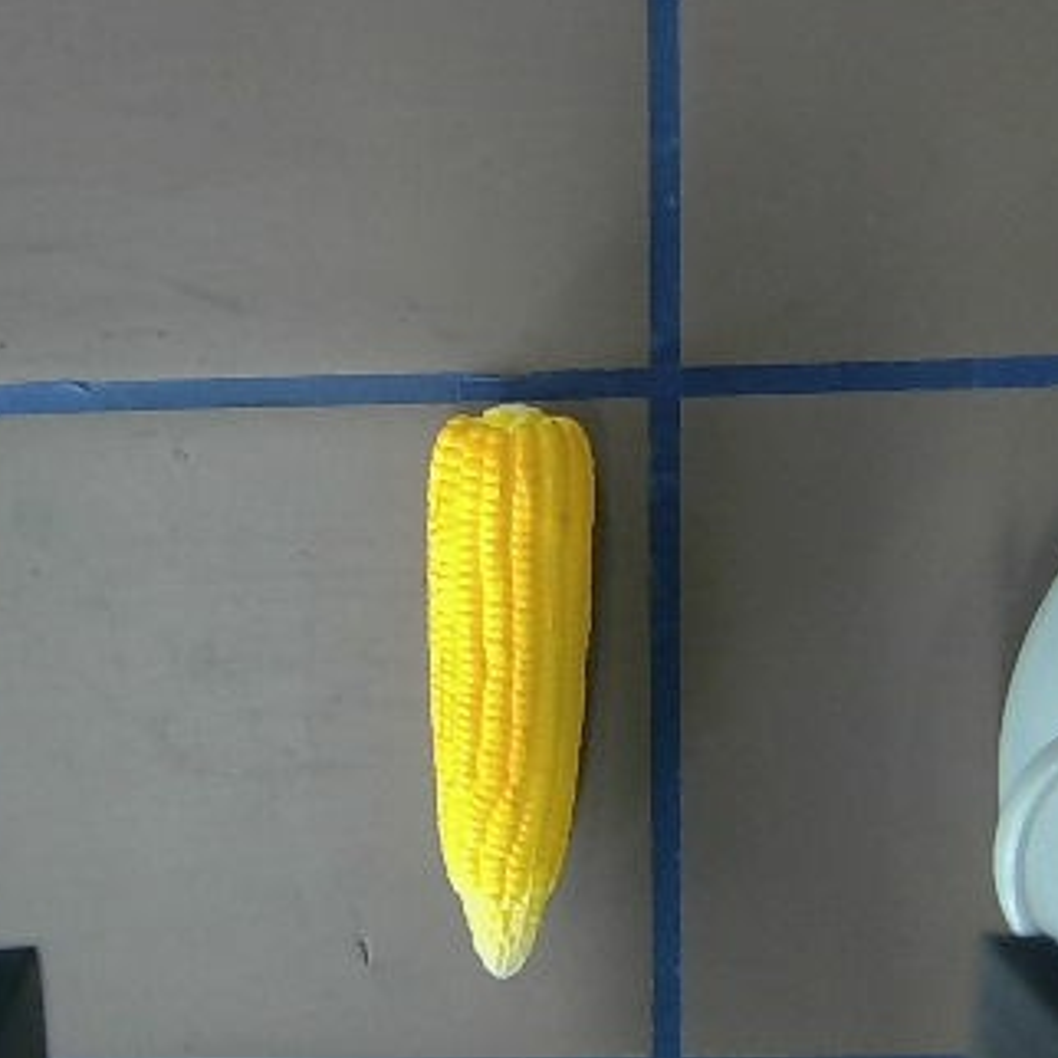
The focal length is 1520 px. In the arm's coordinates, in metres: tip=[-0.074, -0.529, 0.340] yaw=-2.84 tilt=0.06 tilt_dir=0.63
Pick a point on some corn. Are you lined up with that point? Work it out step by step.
Corn: pixel (510, 484)
Spot straight below the gripper: (476, 501)
Gap right in the image ≈ 0.011 m
Gap up in the image ≈ 0.005 m
Image right, in the arm's axes = (cos(yaw), sin(yaw)) = (cos(-2.84), sin(-2.84)) = (-0.955, -0.297)
Image up, in the arm's axes = (-sin(yaw), cos(yaw)) = (0.297, -0.955)
Move = gap right × image right + gap up × image up = 0.011 × (-0.955, -0.297) + 0.005 × (0.297, -0.955) = (-0.009, -0.008) m
Target = tip + move = (-0.074, -0.529) + (-0.009, -0.008) = (-0.083, -0.537) m
Distance to move = √((-0.009)² + (-0.008)²) = 0.012 m
Lined up (within 0.02 m)? 0.012 < 0.02, so yes
